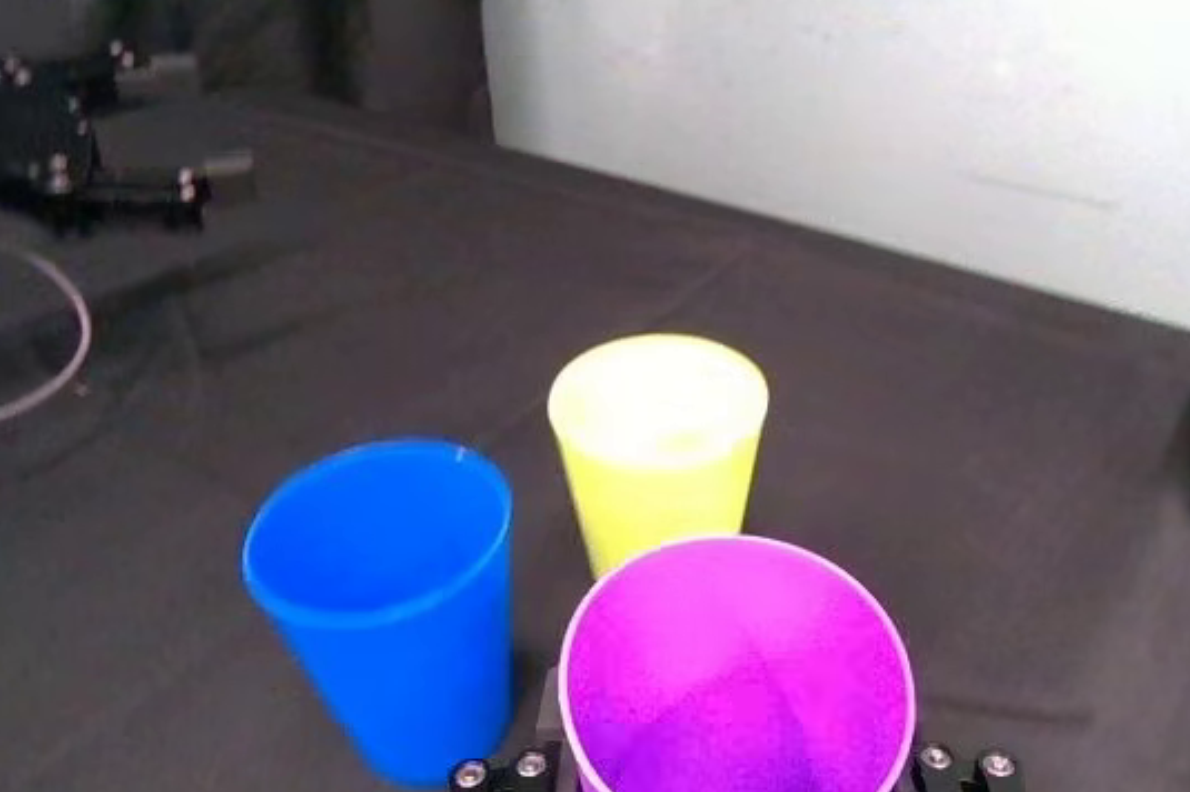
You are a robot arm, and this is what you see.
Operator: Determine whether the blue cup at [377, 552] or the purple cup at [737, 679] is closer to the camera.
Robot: The purple cup.
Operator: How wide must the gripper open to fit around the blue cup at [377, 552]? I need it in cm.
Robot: 5.6 cm.
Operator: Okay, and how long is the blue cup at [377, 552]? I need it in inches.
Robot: 3.6 in.
